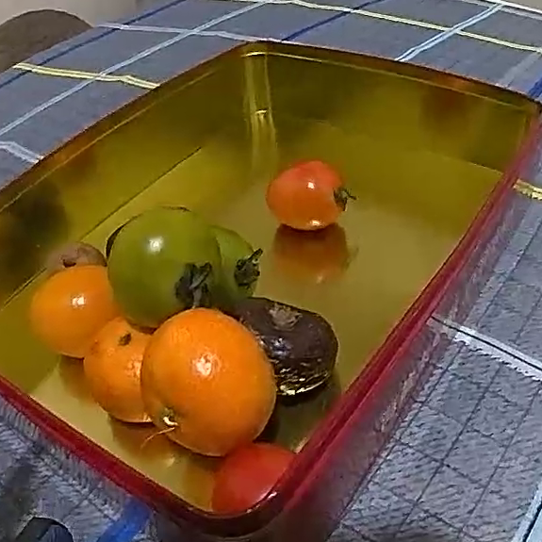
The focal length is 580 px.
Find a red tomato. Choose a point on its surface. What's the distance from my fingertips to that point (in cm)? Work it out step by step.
Where the fingertips would meet: at (320, 513), depth ≈ 12.9 cm
Red tomato: at (308, 196), depth ≈ 23.8 cm
Ahead = object depth - fingertip depth = 23.8 - 12.9 = 10.9 cm
Right of the fingertips ≈ -0.4 cm
Down from the fingertips ≈ -10.3 cm
Straight-line distance = √(ahead² + right² + down²) = √(10.9² + (-0.4)² + (-10.3)²) = 15.0 cm
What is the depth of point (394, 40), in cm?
42.0
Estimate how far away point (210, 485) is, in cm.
17.7
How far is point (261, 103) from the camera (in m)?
0.321
